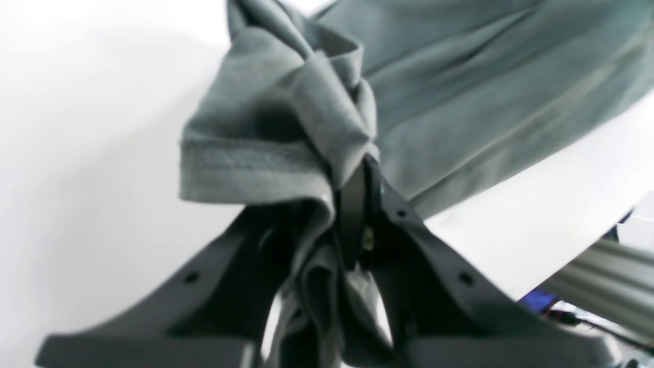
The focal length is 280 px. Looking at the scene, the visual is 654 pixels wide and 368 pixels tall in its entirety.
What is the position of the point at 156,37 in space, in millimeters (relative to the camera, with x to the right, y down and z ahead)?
(-113, -96, 176)

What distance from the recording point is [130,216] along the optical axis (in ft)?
0.60

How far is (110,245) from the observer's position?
0.596 feet

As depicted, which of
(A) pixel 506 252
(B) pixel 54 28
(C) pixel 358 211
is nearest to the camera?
(C) pixel 358 211

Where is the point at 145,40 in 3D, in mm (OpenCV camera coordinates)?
(-119, -94, 176)

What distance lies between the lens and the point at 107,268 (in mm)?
182

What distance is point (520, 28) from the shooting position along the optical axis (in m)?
0.20

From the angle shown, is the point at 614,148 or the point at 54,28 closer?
the point at 54,28

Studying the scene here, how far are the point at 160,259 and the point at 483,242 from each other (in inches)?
9.83

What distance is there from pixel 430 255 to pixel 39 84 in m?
0.25

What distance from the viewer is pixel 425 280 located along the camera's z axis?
6.3 centimetres

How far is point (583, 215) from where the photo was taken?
24.9 cm

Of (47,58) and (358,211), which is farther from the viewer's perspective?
(47,58)

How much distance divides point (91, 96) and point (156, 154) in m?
0.05

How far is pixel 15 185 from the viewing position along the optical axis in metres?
0.17

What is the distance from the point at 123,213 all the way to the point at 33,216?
0.06 m

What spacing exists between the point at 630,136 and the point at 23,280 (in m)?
0.49

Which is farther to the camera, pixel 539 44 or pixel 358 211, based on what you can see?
pixel 539 44

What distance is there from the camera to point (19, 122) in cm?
17.2

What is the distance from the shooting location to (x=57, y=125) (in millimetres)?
174

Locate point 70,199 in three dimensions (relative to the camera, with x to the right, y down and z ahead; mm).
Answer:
(-170, 8, 178)

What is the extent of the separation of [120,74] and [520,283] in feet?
1.15

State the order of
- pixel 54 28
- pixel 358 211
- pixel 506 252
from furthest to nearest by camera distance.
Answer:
pixel 506 252, pixel 54 28, pixel 358 211
